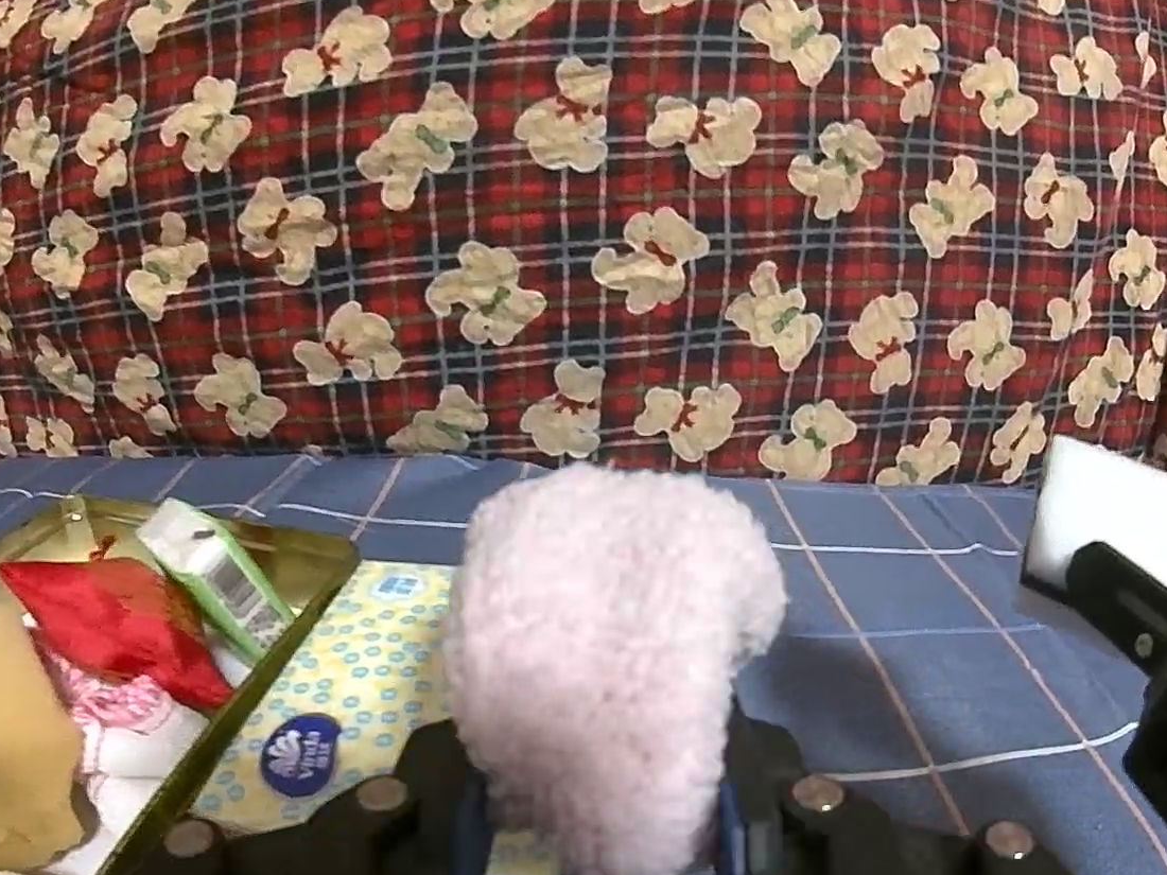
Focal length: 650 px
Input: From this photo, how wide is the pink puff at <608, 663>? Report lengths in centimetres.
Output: 4.5 cm
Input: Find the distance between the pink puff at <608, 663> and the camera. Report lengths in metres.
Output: 0.089 m
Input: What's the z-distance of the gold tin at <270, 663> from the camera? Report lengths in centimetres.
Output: 17.5 cm
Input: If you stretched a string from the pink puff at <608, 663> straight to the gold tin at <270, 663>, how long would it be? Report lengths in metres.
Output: 0.135 m
